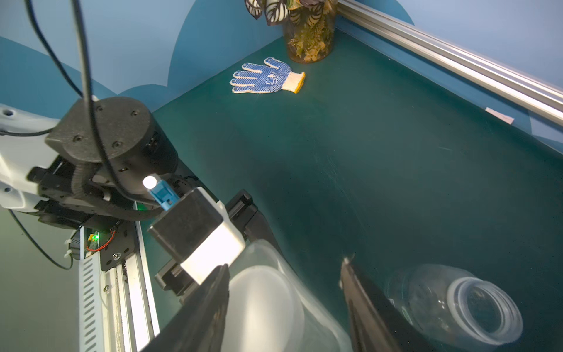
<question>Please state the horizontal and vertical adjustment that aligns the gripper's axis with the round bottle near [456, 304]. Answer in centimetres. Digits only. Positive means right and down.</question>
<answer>(14.2, 8.0)</answer>
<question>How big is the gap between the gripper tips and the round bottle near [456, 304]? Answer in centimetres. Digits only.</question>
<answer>16.7</answer>
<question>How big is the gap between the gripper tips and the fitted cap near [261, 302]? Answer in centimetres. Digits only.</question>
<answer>1.4</answer>
